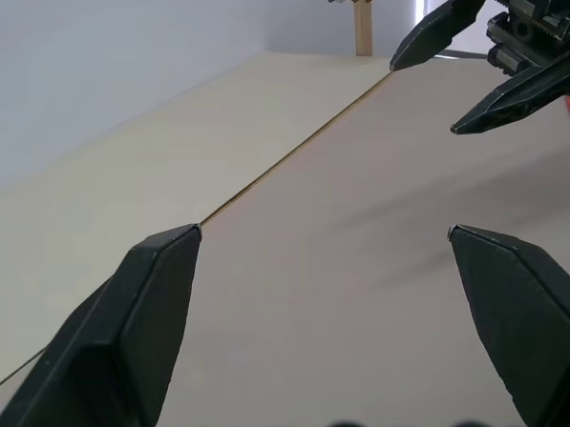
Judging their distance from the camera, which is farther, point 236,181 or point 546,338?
point 236,181

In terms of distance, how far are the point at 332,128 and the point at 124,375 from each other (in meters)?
0.525

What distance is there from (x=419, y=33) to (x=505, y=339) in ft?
0.707

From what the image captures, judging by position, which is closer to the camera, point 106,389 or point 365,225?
point 106,389

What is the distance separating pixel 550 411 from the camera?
0.065 metres

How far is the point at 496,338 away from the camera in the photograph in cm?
8.2

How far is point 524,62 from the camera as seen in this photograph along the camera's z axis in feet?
0.747

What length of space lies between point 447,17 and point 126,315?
0.257 meters

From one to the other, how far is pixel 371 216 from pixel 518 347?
0.962 feet

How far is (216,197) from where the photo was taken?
44.0 centimetres

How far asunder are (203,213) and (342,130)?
248mm

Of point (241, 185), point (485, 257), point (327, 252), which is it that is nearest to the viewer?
point (485, 257)

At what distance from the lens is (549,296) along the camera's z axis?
66mm

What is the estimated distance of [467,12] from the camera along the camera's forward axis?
23.5cm

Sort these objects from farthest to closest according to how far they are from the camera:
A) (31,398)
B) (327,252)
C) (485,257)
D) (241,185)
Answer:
(241,185) > (327,252) > (485,257) > (31,398)

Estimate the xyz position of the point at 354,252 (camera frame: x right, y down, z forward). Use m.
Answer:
(0.061, 0.034, 0.328)

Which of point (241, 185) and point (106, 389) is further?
point (241, 185)

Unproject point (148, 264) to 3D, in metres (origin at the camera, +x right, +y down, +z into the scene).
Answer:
(-0.026, 0.010, 0.072)

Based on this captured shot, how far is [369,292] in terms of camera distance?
288 mm

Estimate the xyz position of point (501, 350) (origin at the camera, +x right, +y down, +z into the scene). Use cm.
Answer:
(4.7, 3.0, 8.0)

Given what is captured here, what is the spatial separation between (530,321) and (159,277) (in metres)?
0.072

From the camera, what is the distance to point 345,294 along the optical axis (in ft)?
0.953

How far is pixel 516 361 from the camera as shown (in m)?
0.074
